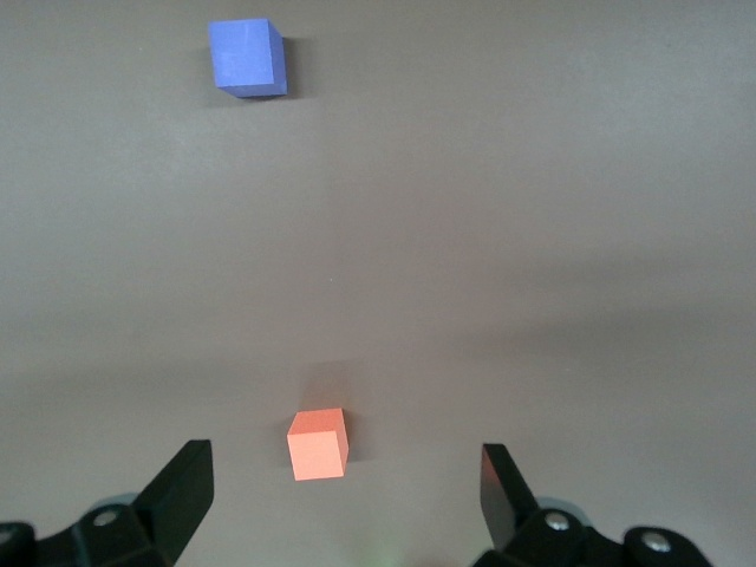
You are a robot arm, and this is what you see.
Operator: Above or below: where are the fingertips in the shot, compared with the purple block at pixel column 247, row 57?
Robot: below
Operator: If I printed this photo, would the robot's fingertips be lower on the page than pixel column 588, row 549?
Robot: no
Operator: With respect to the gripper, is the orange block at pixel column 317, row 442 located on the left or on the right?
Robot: left
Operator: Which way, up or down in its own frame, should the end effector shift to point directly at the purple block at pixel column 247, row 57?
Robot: up
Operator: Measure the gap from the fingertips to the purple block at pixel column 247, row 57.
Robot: 42.5 cm
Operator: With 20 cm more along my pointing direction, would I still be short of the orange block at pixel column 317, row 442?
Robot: yes
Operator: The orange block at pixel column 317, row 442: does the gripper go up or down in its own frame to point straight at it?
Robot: down
